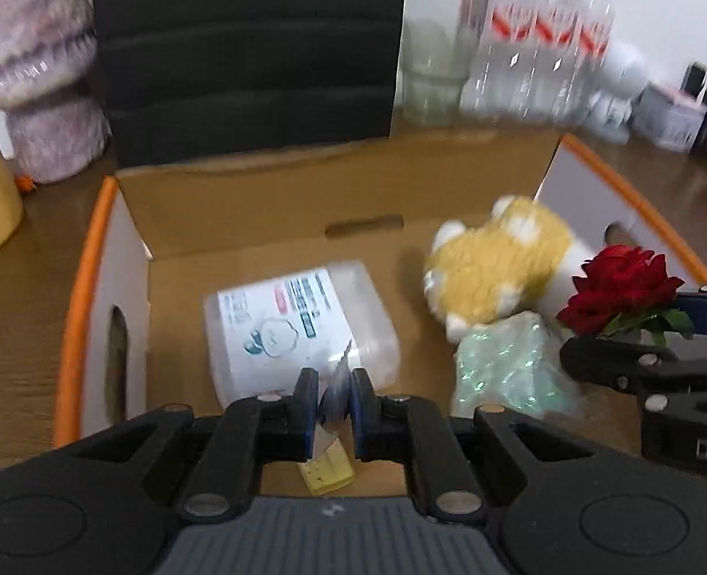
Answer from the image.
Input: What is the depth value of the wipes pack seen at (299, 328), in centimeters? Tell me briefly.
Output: Roughly 19.6 cm from the viewpoint.
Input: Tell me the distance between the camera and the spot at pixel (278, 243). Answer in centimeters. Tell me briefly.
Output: I'd estimate 29.7 cm.
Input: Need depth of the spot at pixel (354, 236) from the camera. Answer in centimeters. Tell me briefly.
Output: I'd say 30.6 cm.
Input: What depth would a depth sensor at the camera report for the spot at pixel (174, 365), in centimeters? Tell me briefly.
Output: About 22.4 cm.
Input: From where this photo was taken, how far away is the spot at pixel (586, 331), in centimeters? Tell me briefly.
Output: Estimated at 16.6 cm.
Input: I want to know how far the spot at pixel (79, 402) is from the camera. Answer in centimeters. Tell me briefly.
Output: Its depth is about 13.3 cm.
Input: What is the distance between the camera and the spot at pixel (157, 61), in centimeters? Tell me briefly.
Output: Its depth is about 29.2 cm.
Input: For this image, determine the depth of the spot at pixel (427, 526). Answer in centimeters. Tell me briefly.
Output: Roughly 5.6 cm from the viewpoint.
